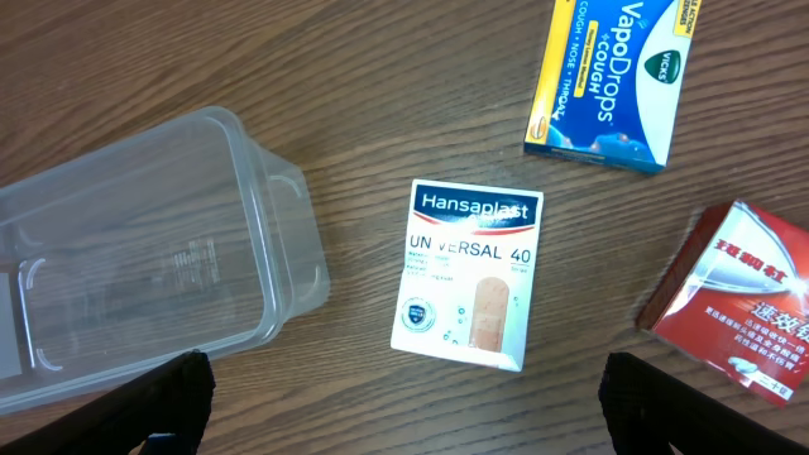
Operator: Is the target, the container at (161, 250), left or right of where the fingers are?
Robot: left
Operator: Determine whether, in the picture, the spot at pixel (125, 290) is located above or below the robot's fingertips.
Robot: above
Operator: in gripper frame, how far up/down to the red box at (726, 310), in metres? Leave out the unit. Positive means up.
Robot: -0.060
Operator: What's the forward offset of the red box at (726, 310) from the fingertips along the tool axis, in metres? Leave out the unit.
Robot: 0.109
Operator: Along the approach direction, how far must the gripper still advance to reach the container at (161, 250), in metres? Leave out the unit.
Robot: 0.229
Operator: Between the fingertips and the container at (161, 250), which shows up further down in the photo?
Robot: the fingertips
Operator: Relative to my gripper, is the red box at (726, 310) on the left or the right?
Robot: right
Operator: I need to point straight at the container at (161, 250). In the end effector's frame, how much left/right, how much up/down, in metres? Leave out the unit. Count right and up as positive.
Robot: -0.202, -0.090
